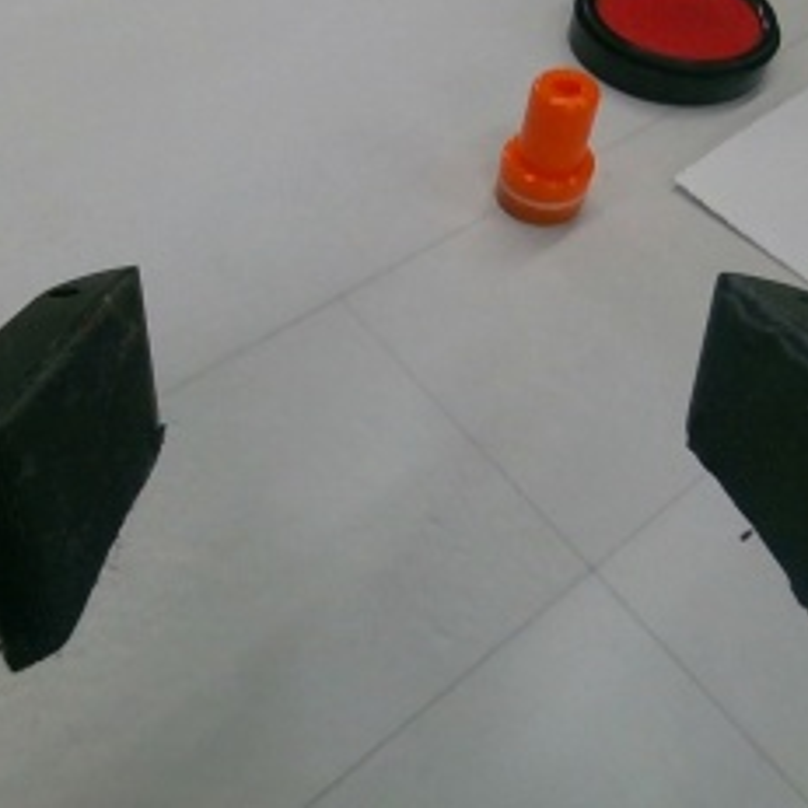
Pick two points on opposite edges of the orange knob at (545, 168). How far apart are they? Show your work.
Actual size: about 3.9 cm
Edge pixels: (541, 223), (554, 73)
Size in pixels = sqrt((554 - 541)^2 + (223 - 73)^2) = 151 px
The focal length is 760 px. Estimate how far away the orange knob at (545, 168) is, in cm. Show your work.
Depth = focal length * actual size / size in pixels = 760 * 3.9 / 151 = 19.6 cm
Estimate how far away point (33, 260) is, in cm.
20.2
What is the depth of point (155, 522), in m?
0.16
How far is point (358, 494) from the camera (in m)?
0.17
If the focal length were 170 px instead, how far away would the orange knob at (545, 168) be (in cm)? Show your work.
Depth = focal length * actual size / size in pixels = 170 * 3.9 / 151 = 4.4 cm
